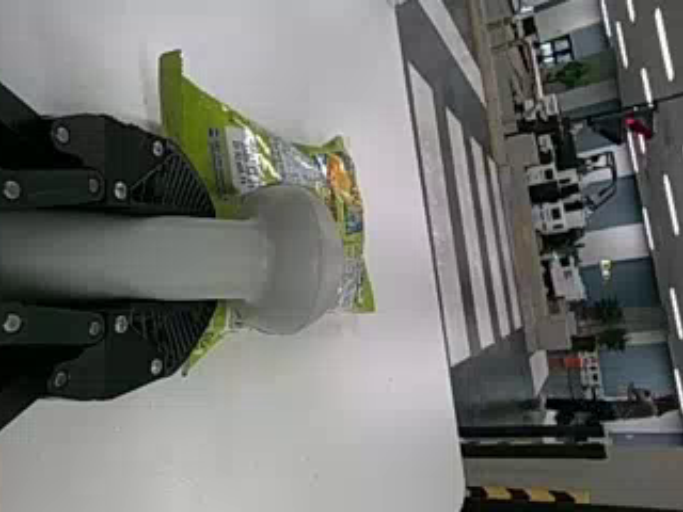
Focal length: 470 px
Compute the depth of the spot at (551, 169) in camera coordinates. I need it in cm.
That's 865.7 centimeters.
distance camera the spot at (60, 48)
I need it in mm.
That's 248 millimeters.
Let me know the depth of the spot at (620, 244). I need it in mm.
That's 12710 millimeters.
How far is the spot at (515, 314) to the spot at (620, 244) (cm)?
About 899.3 centimeters apart.
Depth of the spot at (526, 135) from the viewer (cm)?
The camera is 647.2 centimeters from the spot at (526, 135).
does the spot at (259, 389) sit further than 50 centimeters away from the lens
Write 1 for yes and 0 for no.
0
